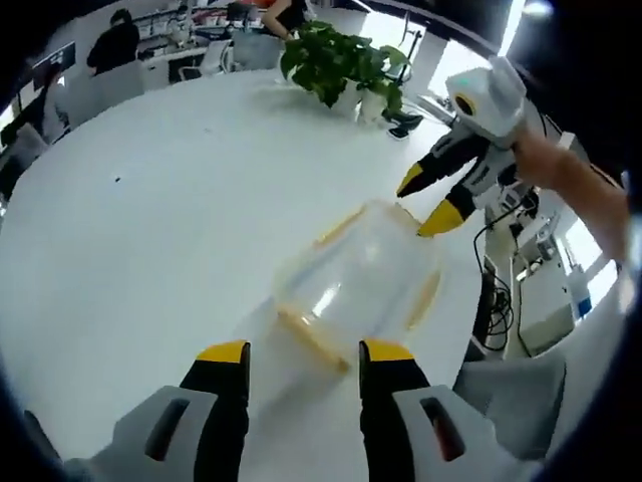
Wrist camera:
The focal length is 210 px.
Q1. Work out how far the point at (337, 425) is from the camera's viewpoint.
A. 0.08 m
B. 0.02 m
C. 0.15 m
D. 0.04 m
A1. C

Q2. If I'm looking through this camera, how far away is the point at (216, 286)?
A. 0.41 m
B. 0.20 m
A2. B

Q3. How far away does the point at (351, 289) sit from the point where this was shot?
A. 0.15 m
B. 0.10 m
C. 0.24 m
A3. C

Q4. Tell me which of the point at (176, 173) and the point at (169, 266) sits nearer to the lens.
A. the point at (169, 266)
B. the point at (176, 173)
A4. A

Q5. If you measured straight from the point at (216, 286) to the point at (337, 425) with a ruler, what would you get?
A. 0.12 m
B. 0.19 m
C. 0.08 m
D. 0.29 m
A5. B

